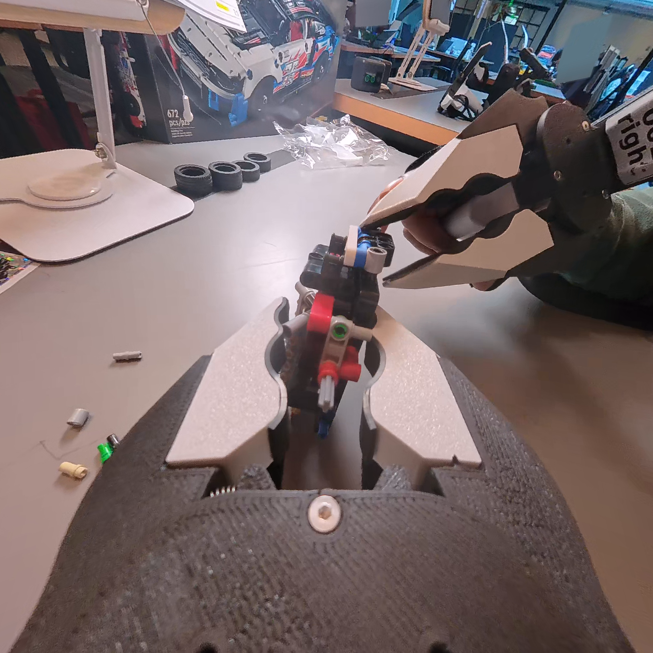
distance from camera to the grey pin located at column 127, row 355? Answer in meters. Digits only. 0.189
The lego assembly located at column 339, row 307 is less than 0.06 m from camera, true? No
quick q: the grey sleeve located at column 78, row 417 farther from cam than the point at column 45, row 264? No
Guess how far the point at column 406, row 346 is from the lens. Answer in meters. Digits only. 0.099
